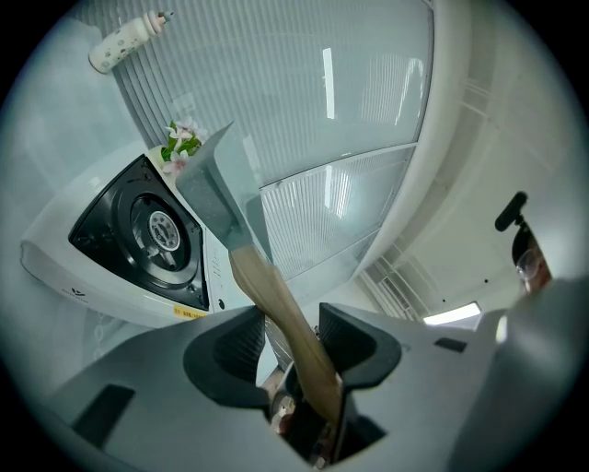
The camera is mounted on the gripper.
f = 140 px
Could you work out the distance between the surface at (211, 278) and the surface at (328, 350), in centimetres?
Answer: 26.5 cm
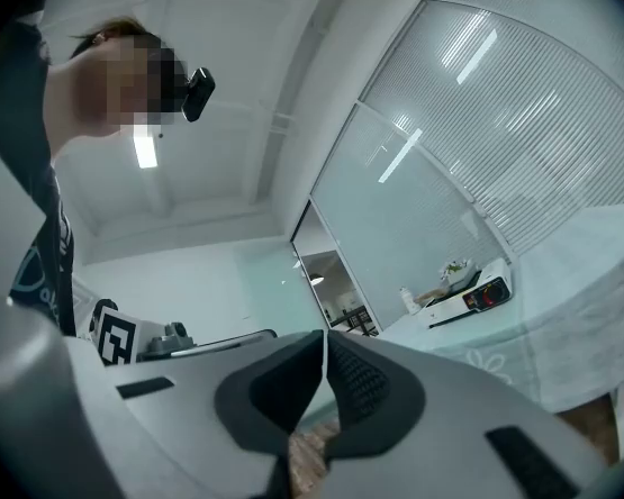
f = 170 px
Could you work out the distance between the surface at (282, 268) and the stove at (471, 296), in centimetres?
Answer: 224.5 cm
